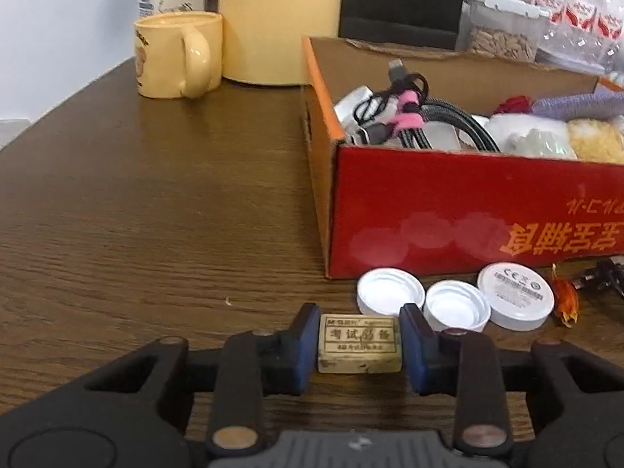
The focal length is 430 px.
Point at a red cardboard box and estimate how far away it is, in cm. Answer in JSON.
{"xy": [524, 210], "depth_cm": 19.4}
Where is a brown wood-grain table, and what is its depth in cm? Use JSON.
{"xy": [97, 216], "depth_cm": 22.3}
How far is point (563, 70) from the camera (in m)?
0.402
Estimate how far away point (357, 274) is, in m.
0.202
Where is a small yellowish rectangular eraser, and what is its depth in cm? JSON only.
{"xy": [360, 342], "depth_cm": 13.7}
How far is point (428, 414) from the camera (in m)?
0.146
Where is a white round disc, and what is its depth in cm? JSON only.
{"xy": [517, 294], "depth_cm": 19.3}
